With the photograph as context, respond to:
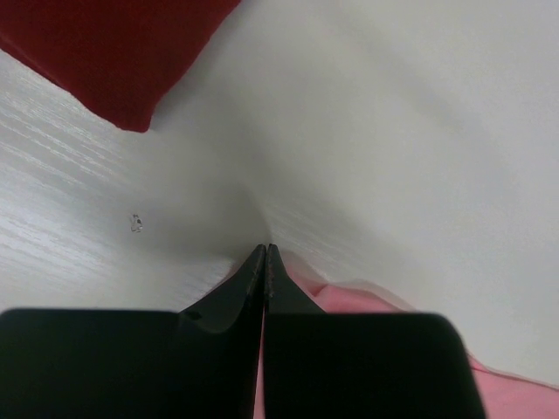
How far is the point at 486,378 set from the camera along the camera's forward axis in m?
0.233

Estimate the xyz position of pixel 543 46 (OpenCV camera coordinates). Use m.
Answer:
(0.121, -0.076, 0.156)

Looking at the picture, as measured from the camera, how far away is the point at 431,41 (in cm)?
14.0

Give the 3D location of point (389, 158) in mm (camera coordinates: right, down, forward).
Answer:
(49, -24, 153)

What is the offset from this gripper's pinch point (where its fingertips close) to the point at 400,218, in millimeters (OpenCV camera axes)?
(65, -14, 17)

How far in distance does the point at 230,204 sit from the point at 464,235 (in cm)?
12.7

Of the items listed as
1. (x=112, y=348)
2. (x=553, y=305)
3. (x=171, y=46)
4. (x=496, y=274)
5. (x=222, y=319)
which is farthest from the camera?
(x=553, y=305)

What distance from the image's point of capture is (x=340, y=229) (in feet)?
0.522

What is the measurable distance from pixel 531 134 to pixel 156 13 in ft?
0.592

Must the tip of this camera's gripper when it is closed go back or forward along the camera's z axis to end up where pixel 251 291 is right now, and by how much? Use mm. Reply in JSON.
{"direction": "back", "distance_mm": 56}

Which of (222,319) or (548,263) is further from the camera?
(548,263)

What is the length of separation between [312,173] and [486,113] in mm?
90

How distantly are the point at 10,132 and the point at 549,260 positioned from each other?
280mm

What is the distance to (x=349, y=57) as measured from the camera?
132 millimetres

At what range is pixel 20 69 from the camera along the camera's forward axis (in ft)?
0.347

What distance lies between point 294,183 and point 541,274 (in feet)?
0.590

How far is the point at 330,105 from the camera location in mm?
137

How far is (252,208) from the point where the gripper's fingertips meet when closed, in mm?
20

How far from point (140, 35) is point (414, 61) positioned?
0.107 meters

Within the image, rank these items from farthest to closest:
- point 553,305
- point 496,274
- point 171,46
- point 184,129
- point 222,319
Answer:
point 553,305 → point 496,274 → point 184,129 → point 171,46 → point 222,319

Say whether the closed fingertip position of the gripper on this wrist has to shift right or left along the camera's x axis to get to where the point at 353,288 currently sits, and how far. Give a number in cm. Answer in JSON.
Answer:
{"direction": "right", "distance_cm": 4.3}

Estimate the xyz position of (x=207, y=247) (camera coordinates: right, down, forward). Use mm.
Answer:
(-30, 15, 144)

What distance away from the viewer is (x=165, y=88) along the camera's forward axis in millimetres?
100

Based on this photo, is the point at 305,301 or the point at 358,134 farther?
the point at 358,134

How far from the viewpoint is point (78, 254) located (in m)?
0.130

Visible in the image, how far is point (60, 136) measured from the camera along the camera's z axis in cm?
11.5
